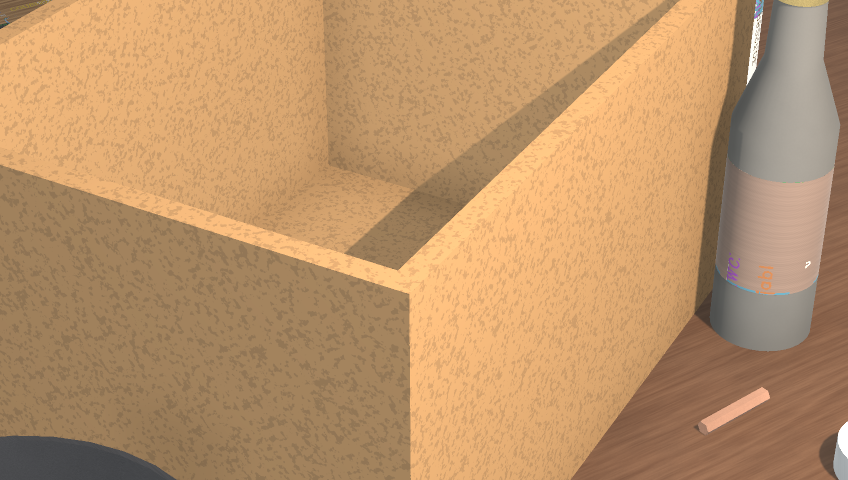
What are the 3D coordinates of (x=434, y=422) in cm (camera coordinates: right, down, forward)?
(0.4, 7.7, 70.9)

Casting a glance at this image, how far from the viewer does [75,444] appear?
0.740 meters

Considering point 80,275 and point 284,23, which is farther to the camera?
point 284,23

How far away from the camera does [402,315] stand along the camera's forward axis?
0.660 m

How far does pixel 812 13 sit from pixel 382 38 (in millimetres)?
309

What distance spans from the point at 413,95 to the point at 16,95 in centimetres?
31.8

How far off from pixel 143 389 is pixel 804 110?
15.42 inches

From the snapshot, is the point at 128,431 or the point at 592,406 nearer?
the point at 128,431

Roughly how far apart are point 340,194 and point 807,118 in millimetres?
349

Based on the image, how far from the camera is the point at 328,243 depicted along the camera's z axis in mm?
1087

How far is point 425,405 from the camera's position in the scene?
27.37 inches

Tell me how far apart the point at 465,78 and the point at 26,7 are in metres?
2.178

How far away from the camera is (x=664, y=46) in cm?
84.3

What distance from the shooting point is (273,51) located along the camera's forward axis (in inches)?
42.09

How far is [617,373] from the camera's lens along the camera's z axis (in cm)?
91.9

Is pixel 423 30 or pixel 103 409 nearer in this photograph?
pixel 103 409

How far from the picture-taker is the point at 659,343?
976 mm

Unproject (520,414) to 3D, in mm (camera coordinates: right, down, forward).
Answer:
(46, 83, 799)

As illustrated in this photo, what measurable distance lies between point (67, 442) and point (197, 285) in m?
0.098

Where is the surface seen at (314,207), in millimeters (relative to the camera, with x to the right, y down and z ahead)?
(-73, -22, 1125)

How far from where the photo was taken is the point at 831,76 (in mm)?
1294

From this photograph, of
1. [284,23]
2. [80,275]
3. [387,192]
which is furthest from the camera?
[387,192]

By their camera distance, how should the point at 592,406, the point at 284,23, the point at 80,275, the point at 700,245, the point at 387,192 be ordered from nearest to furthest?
1. the point at 80,275
2. the point at 592,406
3. the point at 700,245
4. the point at 284,23
5. the point at 387,192
